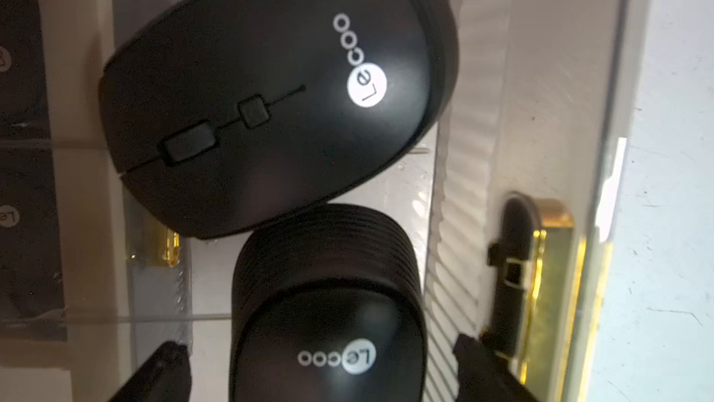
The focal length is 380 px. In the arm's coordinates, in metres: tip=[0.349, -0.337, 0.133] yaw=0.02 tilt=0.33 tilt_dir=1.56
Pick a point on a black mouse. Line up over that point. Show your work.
Black mouse: at (329, 378)
Going straight down, the gripper lands at: (317, 347)
Offset right in the image ~ 0.003 m
Offset up in the image ~ -0.009 m
Image right, in the arm's axes = (cos(yaw), sin(yaw)) = (cos(0.02), sin(0.02)) = (1.000, 0.020)
Image up, in the arm's axes = (-sin(yaw), cos(yaw)) = (-0.020, 1.000)
Move = offset right * image right + offset up * image up = 0.003 * (1.000, 0.020) + (-0.009) * (-0.020, 1.000) = (0.003, -0.009) m
Goal = tip + move = (0.349, -0.337) + (0.003, -0.009) = (0.352, -0.346) m
Distance to move = sqrt(0.003**2 + (-0.009)**2) = 0.009 m
Lined up before the move (within 0.02 m)? 0.009 < 0.02, so yes
